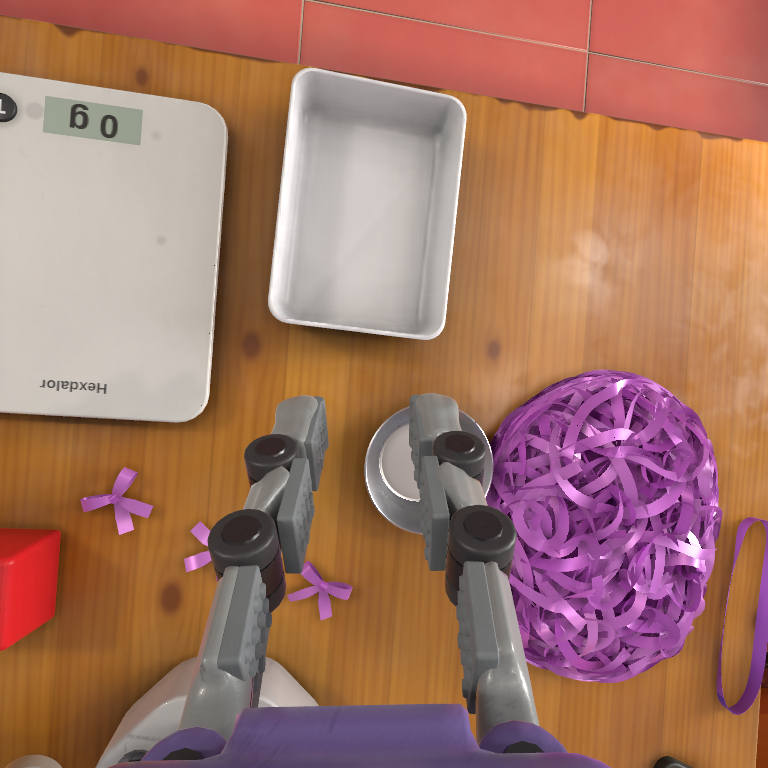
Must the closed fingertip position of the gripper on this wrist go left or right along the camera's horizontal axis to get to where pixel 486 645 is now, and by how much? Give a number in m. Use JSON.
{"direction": "right", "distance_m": 0.020}

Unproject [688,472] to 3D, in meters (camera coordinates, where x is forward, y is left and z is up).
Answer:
(0.343, -0.219, -0.064)

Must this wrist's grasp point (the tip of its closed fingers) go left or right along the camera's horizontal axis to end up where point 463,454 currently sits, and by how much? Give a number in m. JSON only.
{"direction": "right", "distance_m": 0.023}

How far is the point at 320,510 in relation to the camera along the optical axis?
1.168 feet

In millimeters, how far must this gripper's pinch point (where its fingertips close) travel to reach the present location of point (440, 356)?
248

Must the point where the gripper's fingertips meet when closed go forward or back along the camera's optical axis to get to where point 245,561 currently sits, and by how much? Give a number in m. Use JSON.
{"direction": "back", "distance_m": 0.042}

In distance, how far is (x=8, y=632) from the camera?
28.2cm

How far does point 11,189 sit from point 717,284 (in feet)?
1.751

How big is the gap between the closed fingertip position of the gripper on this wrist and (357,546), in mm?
254

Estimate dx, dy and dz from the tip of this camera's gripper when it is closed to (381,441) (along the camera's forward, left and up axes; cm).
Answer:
(22.0, -0.3, -2.5)

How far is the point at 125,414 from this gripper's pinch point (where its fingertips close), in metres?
0.254

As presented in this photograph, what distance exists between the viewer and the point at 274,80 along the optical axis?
1.147ft

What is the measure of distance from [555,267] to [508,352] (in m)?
0.079

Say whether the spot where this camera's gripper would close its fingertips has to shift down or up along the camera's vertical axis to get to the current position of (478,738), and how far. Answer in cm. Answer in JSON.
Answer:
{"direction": "down", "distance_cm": 3.3}

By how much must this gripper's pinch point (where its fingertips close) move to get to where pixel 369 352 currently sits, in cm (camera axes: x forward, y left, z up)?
(23.2, 0.6, 4.1)

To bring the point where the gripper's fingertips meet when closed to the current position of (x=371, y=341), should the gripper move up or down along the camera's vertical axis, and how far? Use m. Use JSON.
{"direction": "up", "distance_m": 0.050}

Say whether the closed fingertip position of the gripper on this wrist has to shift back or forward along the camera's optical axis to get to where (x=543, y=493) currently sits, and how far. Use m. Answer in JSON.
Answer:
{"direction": "forward", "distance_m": 0.205}

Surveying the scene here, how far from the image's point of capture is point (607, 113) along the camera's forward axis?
1.027m

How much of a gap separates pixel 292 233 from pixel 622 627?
36.7 cm

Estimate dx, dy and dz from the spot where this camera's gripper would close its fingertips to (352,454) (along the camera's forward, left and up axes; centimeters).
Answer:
(23.0, 1.9, -3.6)
